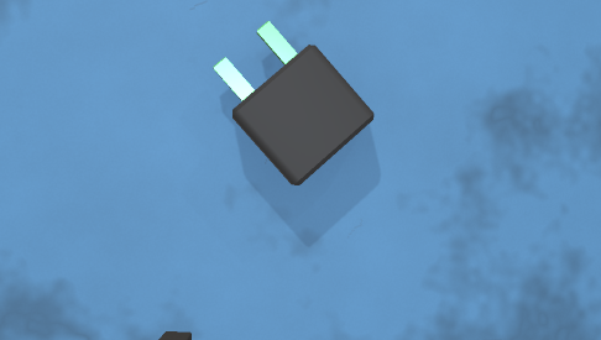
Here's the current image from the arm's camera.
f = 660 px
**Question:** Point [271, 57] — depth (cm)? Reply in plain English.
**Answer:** It's 26.5 cm away.

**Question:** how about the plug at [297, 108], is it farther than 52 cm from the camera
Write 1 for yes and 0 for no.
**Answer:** 0

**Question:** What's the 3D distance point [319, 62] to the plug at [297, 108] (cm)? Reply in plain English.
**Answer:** Roughly 2.0 cm.

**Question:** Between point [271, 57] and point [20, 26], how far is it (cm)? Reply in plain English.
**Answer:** About 9.6 cm apart.

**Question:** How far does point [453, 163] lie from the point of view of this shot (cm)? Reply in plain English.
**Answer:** Estimated at 27.1 cm.

